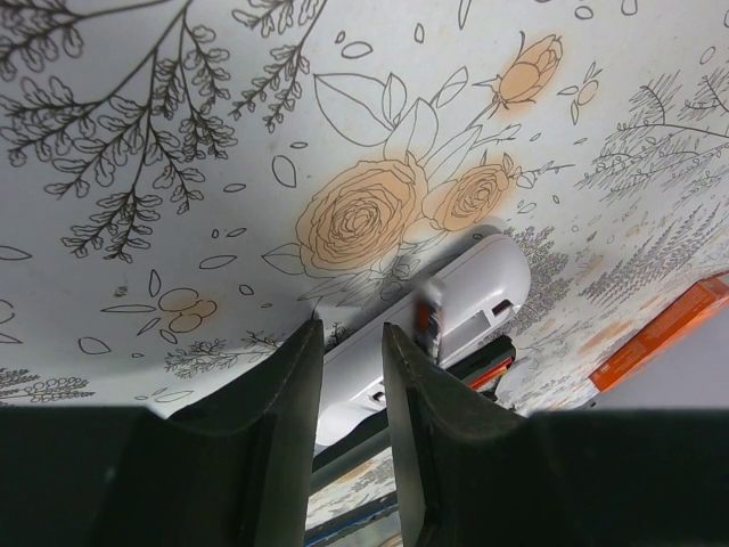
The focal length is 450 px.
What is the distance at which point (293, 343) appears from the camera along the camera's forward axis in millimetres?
118

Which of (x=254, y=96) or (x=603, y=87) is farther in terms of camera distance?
(x=603, y=87)

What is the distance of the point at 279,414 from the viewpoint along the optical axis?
74mm

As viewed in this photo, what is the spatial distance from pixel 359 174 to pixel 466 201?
46 mm

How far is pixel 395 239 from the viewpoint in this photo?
136 mm

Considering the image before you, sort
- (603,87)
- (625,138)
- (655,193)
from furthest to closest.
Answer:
(655,193)
(625,138)
(603,87)

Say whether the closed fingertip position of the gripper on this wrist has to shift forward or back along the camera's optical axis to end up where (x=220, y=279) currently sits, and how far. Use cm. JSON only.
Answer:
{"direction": "back", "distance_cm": 3.8}

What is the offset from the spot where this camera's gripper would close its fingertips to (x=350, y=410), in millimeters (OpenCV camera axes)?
(-1, 31, 14)

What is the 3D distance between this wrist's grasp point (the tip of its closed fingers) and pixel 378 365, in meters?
0.017

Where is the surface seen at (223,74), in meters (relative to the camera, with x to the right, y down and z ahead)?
(-0.022, -0.035, 0.076)

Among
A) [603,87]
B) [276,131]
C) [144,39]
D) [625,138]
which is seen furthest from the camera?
[625,138]

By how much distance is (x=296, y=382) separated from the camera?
9.3cm

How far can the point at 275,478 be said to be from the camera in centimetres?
6.2

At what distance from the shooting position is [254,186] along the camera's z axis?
96 millimetres

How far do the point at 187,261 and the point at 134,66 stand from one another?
1.76 inches

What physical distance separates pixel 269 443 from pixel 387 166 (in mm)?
76

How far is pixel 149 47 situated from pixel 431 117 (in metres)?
0.063

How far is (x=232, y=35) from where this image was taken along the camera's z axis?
0.236 ft

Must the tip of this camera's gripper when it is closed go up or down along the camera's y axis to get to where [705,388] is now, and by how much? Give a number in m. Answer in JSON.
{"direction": "down", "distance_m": 0.153}

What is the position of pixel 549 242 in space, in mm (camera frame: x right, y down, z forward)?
(84, -15, 193)

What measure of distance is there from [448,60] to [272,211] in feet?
0.168

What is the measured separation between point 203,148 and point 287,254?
39 millimetres

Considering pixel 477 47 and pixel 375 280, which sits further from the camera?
pixel 375 280

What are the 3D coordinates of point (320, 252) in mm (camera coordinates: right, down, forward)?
(-10, -7, 123)

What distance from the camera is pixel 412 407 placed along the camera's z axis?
0.255 ft

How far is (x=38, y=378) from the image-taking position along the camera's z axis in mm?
105

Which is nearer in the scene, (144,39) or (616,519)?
(616,519)
